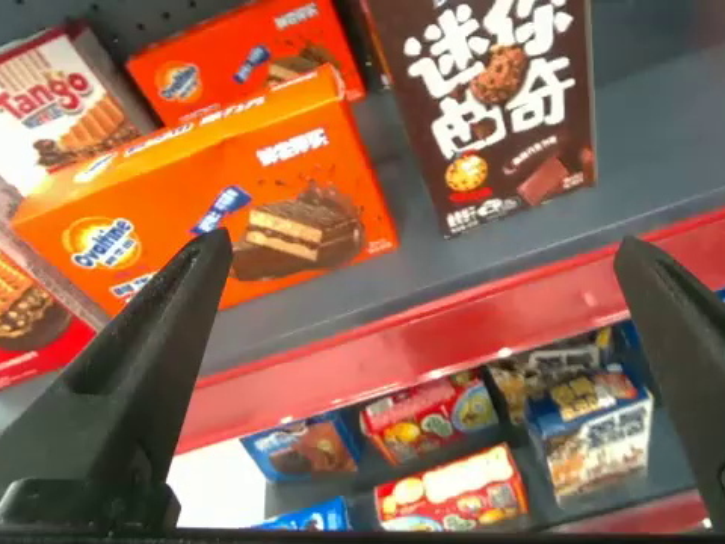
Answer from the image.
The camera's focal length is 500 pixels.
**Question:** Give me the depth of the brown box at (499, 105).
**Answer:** 23.4 cm, roughly.

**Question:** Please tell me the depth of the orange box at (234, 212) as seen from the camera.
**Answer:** About 26.4 cm from the camera.

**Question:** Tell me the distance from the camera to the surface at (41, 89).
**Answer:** 39.5 cm or so.

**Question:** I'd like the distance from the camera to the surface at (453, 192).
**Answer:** I'd say 26.5 cm.

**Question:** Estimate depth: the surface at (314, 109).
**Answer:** Somewhere near 22.8 cm.

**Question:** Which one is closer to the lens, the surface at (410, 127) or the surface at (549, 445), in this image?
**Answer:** The surface at (410, 127).

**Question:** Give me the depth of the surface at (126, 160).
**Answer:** The depth is 24.9 cm.

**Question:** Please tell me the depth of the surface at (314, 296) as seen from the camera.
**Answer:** Approximately 29.0 cm.

